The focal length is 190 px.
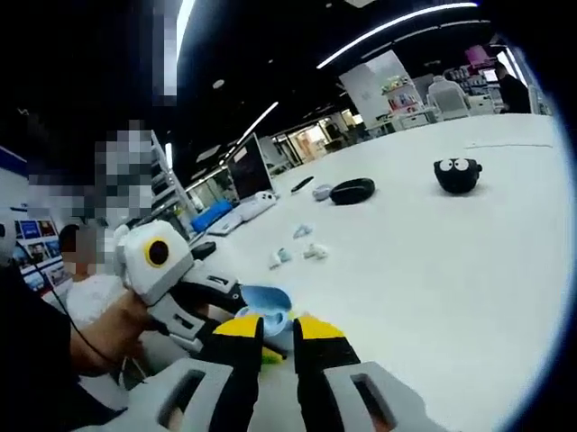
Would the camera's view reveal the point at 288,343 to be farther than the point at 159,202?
No

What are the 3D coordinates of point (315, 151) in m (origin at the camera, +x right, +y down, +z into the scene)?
(0.993, -2.191, 5.118)

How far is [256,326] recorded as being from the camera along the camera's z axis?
0.295ft

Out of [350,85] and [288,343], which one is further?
[350,85]

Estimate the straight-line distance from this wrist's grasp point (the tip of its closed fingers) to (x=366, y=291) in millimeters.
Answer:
62

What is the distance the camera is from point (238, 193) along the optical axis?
939 mm

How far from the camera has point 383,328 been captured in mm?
104

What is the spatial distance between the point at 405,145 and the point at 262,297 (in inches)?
24.65

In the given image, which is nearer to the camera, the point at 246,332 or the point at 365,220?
the point at 246,332

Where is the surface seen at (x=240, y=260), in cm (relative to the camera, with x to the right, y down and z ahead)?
(-7.7, 6.2, 34.9)

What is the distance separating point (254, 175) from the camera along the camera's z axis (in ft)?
2.44

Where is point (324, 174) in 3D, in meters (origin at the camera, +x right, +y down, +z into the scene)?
(0.159, -0.200, 0.680)

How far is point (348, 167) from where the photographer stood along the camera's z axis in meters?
0.57

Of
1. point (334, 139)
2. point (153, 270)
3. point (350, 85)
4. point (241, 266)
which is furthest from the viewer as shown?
point (334, 139)

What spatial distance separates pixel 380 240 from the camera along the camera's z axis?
188mm

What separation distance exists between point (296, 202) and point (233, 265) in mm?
252

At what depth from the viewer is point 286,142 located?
5061 mm

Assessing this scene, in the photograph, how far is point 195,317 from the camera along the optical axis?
141 millimetres

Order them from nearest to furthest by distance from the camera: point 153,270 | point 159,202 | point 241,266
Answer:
point 153,270 < point 241,266 < point 159,202

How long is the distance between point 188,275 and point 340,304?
15.0 cm

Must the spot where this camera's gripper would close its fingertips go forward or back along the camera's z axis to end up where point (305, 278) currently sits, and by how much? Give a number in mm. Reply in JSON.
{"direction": "forward", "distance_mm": 76}

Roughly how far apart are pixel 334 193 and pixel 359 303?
0.795 ft

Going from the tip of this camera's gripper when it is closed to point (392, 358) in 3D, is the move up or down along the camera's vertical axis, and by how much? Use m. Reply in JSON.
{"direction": "down", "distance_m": 0.024}

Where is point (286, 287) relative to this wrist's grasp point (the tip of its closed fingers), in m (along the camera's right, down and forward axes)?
(-0.006, 0.012, 0.079)

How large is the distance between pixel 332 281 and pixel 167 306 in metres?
0.16

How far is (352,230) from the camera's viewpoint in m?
0.24

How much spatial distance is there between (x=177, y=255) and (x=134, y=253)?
0.150 feet
